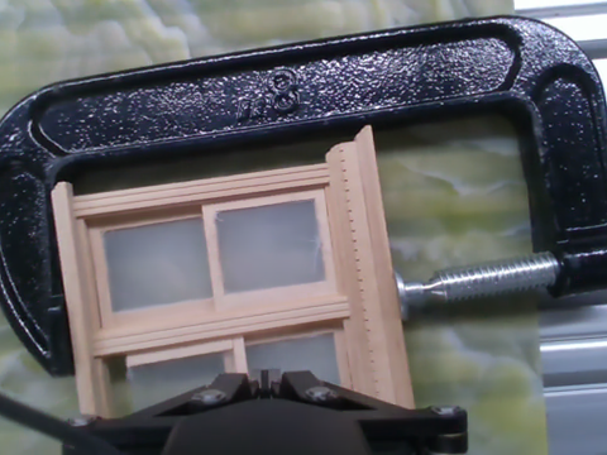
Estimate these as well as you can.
Is it more than 40 cm from the camera to the spot at (486, 430)?
Answer:
nope
Has the black C-clamp at (272, 87) got more than 10 cm of space between it and the camera? Write "unknown" for anything that's not in the picture.
Answer:
yep
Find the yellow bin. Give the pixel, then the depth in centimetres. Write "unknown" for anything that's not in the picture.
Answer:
unknown
